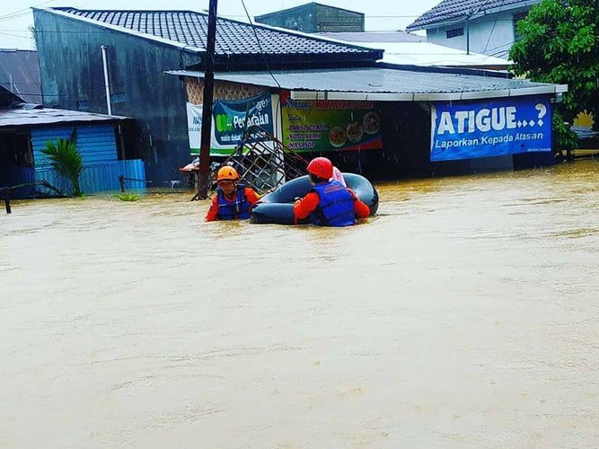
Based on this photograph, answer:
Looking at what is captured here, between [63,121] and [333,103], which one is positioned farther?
[63,121]

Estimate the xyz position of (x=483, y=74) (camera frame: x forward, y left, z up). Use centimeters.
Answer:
(1956, -456, 373)

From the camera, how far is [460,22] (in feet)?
91.1

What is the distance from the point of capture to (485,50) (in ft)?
89.6

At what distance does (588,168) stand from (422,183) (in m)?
3.45

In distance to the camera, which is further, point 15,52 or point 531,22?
point 15,52

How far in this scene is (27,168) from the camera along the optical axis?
21.5 m

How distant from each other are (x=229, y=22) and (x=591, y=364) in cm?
2101

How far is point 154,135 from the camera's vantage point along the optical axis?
21.0m

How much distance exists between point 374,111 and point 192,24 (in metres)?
8.55

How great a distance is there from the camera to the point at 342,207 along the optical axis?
31.8 feet

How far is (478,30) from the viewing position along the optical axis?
1076 inches

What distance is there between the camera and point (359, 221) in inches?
392

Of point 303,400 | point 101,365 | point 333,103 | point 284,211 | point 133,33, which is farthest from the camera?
point 133,33

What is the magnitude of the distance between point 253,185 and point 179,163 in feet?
19.8

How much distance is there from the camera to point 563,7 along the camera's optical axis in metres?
18.6

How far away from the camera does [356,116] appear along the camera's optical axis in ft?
56.0

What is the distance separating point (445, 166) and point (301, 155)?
3651mm

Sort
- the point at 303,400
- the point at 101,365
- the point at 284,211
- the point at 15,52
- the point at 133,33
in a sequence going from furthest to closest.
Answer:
1. the point at 15,52
2. the point at 133,33
3. the point at 284,211
4. the point at 101,365
5. the point at 303,400

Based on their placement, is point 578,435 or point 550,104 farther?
point 550,104

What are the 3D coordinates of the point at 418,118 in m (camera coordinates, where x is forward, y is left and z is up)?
(17.78, -2.69, 2.38)

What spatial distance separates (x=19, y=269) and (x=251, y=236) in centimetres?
260

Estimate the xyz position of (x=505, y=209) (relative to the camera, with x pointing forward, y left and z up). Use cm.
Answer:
(999, -261, 19)
